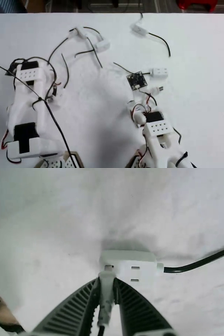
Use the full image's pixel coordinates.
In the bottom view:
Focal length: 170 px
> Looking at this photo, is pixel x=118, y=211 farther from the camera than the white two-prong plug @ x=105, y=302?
Yes.
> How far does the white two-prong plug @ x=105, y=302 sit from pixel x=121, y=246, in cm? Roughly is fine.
6 cm.
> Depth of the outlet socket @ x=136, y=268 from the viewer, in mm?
156 mm.
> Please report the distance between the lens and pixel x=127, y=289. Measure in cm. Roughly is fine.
11 cm.
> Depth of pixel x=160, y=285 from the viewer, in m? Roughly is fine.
0.18 m.
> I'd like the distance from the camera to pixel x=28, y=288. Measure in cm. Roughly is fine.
18 cm.
